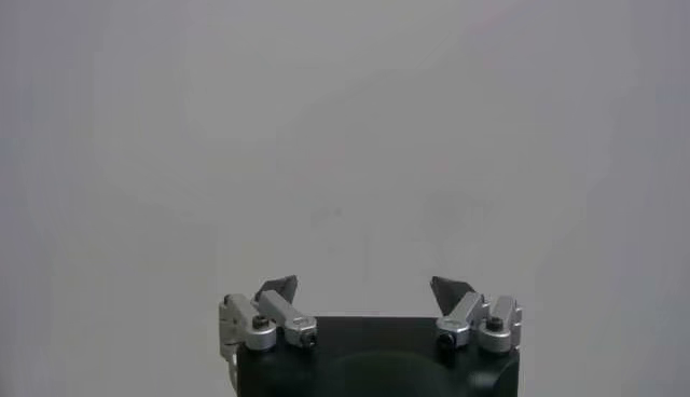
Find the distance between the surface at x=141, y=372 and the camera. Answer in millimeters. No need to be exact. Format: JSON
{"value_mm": 451}
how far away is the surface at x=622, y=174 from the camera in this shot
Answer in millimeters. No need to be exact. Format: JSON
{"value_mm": 381}
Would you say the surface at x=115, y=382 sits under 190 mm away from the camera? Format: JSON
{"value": false}
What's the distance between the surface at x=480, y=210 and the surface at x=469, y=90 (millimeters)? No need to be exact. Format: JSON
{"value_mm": 139}
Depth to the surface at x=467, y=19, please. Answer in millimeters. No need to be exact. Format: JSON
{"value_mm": 405}
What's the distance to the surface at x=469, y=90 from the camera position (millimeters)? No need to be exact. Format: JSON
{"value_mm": 408}
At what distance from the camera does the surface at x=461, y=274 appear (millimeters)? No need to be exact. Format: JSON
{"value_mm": 416}
